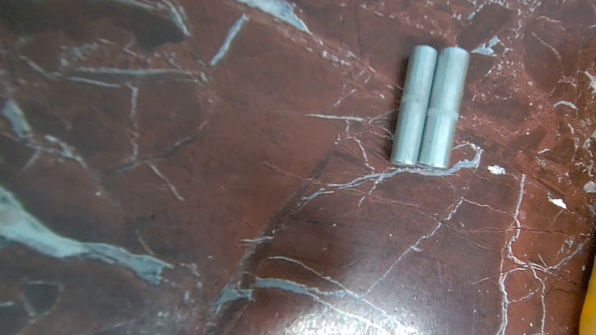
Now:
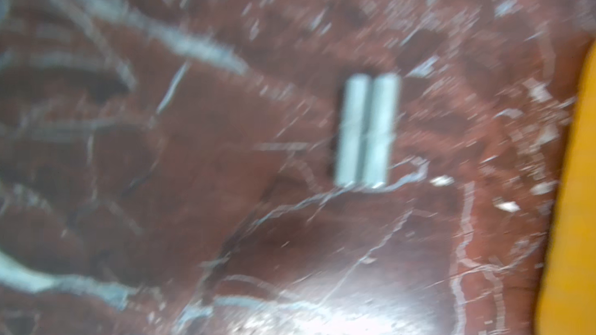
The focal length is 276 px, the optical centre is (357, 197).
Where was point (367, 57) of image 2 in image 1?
[432, 29]
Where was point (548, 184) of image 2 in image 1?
[595, 184]
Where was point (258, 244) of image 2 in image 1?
[306, 223]
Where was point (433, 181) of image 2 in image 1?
[488, 169]
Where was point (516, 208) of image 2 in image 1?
[566, 205]
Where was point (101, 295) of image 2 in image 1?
[134, 267]
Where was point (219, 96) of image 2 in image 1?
[277, 55]
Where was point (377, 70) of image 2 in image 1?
[442, 44]
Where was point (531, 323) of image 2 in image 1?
[573, 328]
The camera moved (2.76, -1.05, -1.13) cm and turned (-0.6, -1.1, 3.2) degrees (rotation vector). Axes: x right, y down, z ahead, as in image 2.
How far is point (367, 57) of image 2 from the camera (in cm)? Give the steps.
Match in image 1: (432, 29)
Lens distortion: small, but non-square pixels can throw off triangulation
Depth ≈ 13.6 cm
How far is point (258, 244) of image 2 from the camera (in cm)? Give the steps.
Match in image 1: (306, 223)
Lens distortion: small
Without the rotation = (306, 223) rotated by (0.6, 1.1, -3.2) degrees = (313, 223)
Disparity in x = 313 − 258 = 55 px
Pixels from centre = 313 − 357 = -44 px
Depth = (focal length × move right − pixels from centre × move ahead) / disparity = (276 × 2.76 − (-44) × (-1.13)) / 55 = (761.76 − 49.72) / 55 = 712.04 / 55 = 12.9 cm
